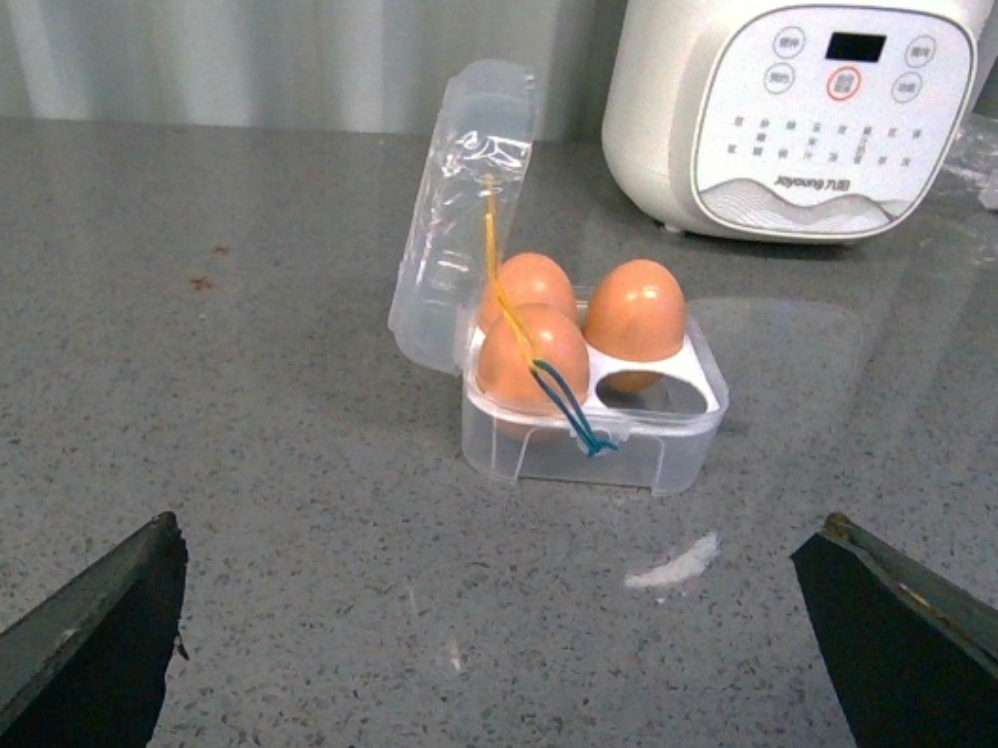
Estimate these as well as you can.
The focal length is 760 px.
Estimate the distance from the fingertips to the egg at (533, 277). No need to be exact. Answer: I'd put it at 8 inches.
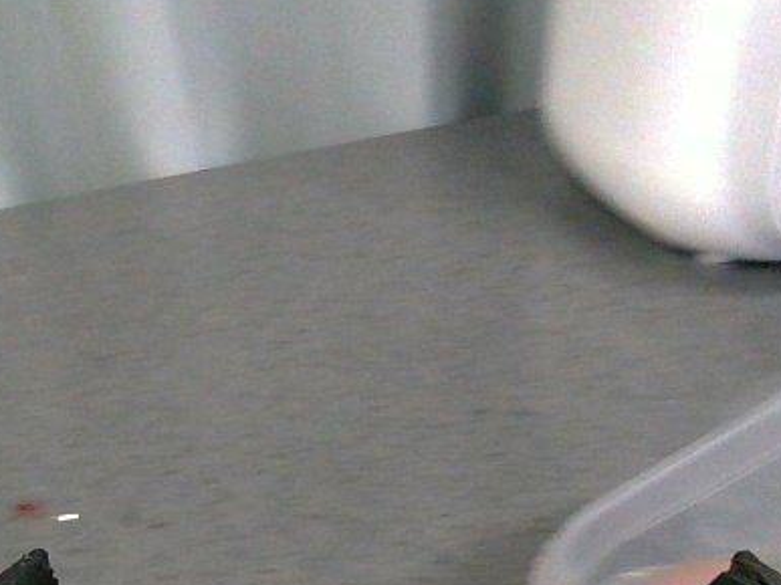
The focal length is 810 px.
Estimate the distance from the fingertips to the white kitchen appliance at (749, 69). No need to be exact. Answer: I'd put it at 10 inches.
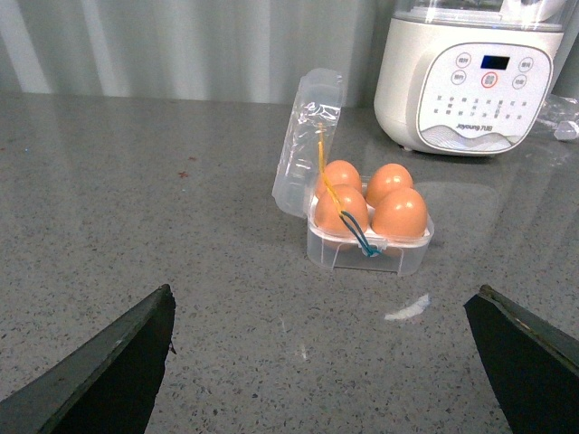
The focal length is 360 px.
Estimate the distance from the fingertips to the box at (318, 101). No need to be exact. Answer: I'd put it at 6 inches.
